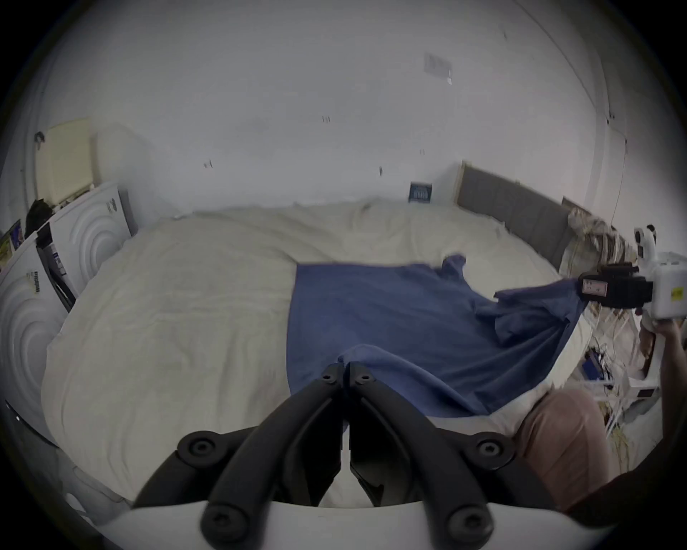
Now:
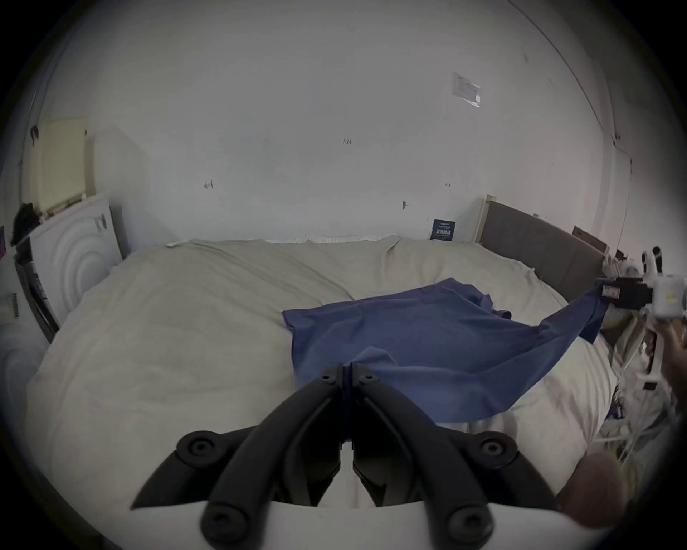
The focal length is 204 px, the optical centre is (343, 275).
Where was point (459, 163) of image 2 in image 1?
[432, 132]
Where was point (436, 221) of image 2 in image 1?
[412, 184]
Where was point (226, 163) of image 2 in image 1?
[221, 144]
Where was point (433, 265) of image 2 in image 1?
[402, 217]
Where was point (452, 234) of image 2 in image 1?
[430, 196]
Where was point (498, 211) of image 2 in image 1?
[475, 176]
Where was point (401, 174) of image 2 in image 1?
[376, 143]
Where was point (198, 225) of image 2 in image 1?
[199, 199]
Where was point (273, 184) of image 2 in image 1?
[263, 158]
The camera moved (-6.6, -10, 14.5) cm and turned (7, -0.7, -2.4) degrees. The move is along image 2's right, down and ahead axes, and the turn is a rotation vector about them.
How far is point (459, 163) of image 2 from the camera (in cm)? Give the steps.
Match in image 1: (432, 132)
Lens distortion: too large to triangulate
Depth by eye ≈ 95.1 cm
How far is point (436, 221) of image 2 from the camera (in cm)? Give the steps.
Match in image 1: (412, 184)
Lens distortion: too large to triangulate
Depth by eye ≈ 111.2 cm
